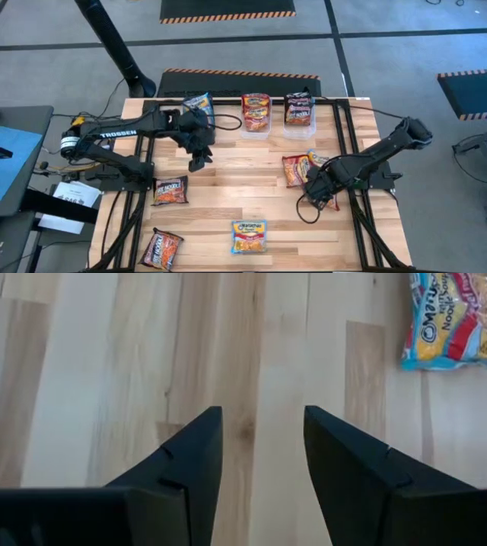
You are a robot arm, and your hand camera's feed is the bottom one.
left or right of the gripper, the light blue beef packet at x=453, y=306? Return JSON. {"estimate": "right"}
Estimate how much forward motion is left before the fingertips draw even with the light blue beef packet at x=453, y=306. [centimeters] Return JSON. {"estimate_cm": 23.8}
